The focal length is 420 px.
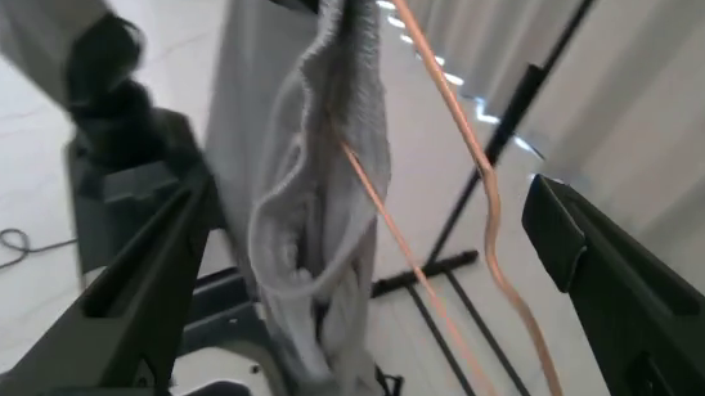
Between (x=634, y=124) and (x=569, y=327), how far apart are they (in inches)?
27.46

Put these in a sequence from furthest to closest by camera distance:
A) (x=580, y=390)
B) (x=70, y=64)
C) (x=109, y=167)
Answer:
(x=580, y=390) → (x=109, y=167) → (x=70, y=64)

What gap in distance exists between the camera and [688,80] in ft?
3.99

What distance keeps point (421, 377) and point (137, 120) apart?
0.99 meters

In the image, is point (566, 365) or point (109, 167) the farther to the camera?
point (566, 365)

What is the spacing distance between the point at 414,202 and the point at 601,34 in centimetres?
82.6

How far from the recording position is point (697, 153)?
1.25 m

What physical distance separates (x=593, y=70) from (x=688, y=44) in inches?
11.33

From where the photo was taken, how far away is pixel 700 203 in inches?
49.53

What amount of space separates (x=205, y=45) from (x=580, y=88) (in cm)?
158.0

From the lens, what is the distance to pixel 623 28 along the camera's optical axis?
1.32m

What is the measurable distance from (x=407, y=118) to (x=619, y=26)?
2.647 feet

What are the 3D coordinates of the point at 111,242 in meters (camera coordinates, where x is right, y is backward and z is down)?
(-0.255, -0.433, 0.047)

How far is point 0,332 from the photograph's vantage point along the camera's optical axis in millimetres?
1095

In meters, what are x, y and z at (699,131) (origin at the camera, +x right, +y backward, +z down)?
(1.000, -1.230, -0.191)

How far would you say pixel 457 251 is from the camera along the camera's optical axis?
142.7 cm

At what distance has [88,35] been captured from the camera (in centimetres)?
38.6

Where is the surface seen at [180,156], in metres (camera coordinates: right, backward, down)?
(-0.211, -0.507, -0.051)

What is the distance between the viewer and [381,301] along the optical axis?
126.6 centimetres

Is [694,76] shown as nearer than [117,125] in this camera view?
No

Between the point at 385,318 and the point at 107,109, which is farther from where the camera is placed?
the point at 385,318

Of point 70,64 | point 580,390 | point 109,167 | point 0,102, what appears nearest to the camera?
point 70,64

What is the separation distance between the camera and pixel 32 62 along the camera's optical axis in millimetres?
396
